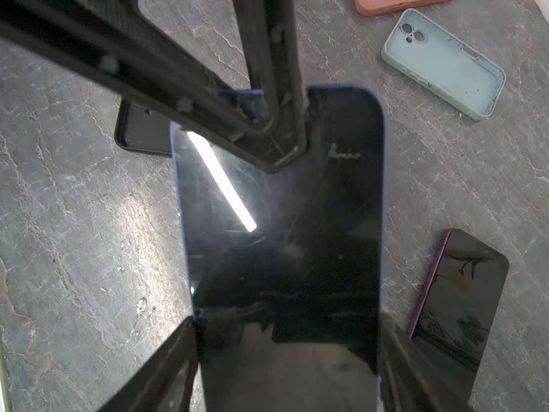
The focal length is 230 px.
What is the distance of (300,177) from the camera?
0.257 feet

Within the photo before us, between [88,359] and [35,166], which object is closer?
[88,359]

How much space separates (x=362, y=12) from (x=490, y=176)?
24.3cm

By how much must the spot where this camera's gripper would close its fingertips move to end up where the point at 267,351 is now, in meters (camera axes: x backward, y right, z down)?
(0.002, -0.006, 0.006)

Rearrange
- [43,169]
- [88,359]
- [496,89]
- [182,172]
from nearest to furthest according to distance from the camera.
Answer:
[182,172]
[88,359]
[43,169]
[496,89]

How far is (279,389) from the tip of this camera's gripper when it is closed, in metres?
0.02

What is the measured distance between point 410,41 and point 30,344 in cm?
49.0

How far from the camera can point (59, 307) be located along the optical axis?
0.22 metres

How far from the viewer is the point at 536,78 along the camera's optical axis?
0.28 m

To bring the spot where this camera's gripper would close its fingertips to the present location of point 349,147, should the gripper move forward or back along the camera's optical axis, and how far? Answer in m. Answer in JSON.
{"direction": "back", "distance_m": 0.021}

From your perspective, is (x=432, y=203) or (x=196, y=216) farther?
(x=432, y=203)

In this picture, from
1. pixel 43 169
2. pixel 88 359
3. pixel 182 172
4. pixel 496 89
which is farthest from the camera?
pixel 496 89

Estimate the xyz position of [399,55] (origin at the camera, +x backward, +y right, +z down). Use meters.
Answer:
(-0.273, 0.155, -0.173)

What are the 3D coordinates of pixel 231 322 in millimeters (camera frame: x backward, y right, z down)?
(-92, -16, 42)

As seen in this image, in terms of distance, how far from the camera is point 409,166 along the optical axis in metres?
0.26

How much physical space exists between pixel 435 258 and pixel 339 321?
0.674 feet

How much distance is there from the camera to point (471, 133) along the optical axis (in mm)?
266

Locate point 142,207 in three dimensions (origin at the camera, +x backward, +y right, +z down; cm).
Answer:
(-23.5, -12.9, 0.1)

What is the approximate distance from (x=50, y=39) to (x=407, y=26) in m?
0.37

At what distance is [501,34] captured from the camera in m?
0.29

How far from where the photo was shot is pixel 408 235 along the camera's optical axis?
0.24 metres

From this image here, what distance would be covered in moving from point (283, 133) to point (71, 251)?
0.25 meters

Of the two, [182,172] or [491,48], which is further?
[491,48]

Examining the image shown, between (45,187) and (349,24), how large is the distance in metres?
0.37

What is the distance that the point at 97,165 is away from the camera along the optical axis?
239 millimetres

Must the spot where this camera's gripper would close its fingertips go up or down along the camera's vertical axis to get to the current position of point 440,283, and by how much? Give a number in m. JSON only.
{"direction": "down", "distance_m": 0.025}

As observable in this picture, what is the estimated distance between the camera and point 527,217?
25.3 cm
